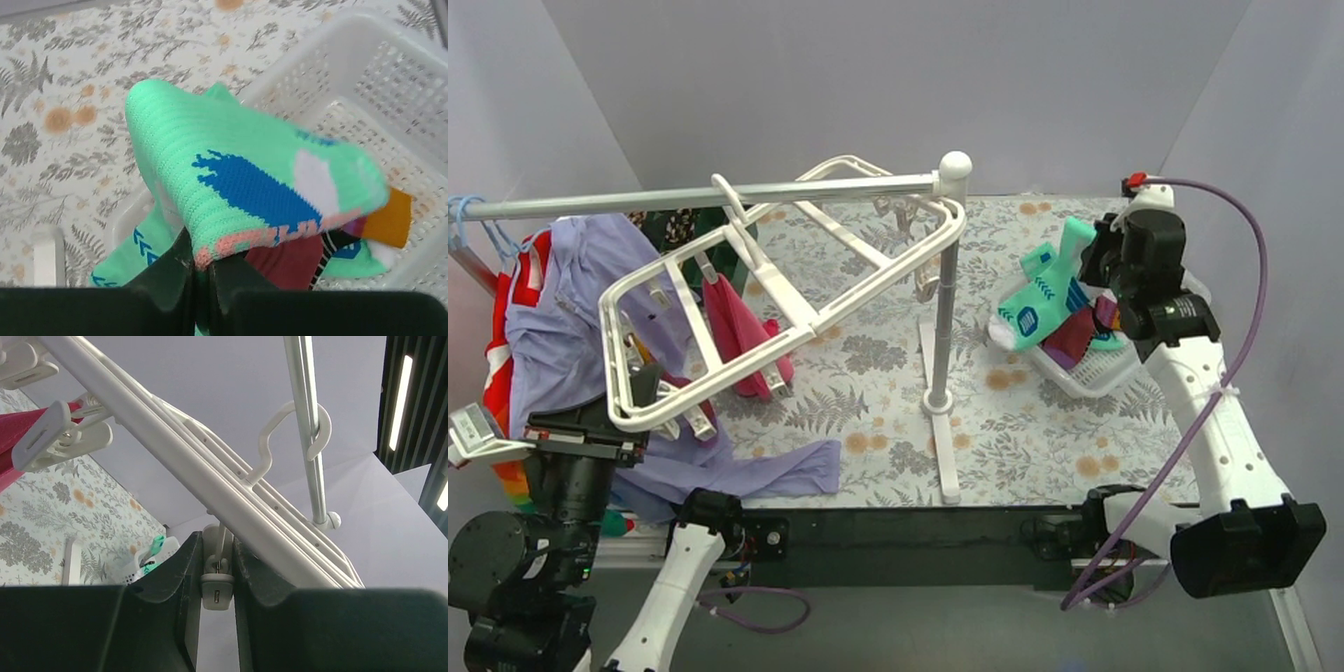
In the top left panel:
The distance between the camera and the basket at pixel (x=427, y=76) comes out to 35.4cm.
The distance separating the spot at pixel (x=111, y=38) and the basket at pixel (x=427, y=76) is roughly 40.5cm.
From the look of it, the spot at pixel (x=59, y=279) is 40.5cm from the camera.
Between the spot at pixel (x=429, y=4) and the spot at pixel (x=156, y=125), the one that lies farther from the camera is the spot at pixel (x=429, y=4).
The distance between the lens and the spot at pixel (x=61, y=52) is 52.3cm.
